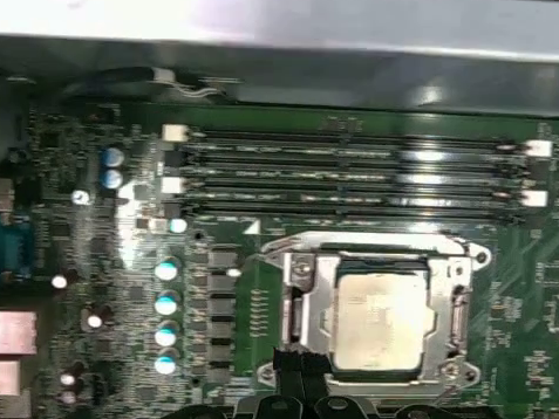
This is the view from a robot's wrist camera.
Question: depth from camera for the spot at (x=253, y=200)
A rough figure will do.
Answer: About 20 cm from the camera.

Question: How far apart, point to point, are the spot at (x=208, y=166) and the cpu located at (x=379, y=316)? A rough figure will do.
Answer: Just about 10 cm.

Question: The cpu located at (x=379, y=316) — depth? A rough figure will do.
Answer: It's roughly 20 cm from the lens.

Question: Give the 3D distance separating the spot at (x=467, y=325) and the spot at (x=253, y=200). A rough figure will do.
Answer: ~11 cm

Question: Give the depth of the spot at (x=467, y=325) relative to the camera. A rough figure will do.
Answer: It's 21 cm away.

Question: If I'm looking through this camera, how far away is the spot at (x=438, y=153)? A rough figure will do.
Answer: Maybe 20 cm.

Question: From where this photo was taken, how far away is the spot at (x=77, y=276)? A rough figure will do.
Answer: The spot at (x=77, y=276) sits about 20 cm away.

Question: Quick one: depth of the spot at (x=197, y=380)? A rough figure will do.
Answer: The spot at (x=197, y=380) sits about 21 cm away.

